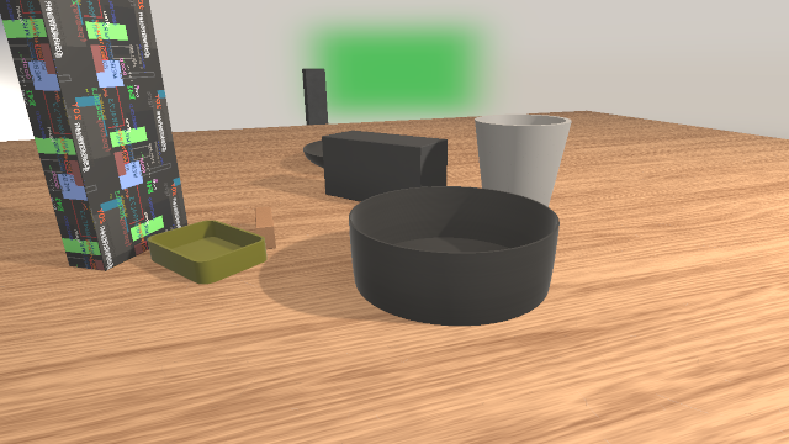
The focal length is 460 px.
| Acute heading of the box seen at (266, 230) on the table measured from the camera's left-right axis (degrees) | 73 |
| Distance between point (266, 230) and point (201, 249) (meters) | 0.059 |
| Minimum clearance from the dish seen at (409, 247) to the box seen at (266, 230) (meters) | 0.082 |
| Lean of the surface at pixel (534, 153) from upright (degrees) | 9 |
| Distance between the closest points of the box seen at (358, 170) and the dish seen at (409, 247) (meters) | 0.071 |
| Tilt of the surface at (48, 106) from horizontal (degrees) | 90 |
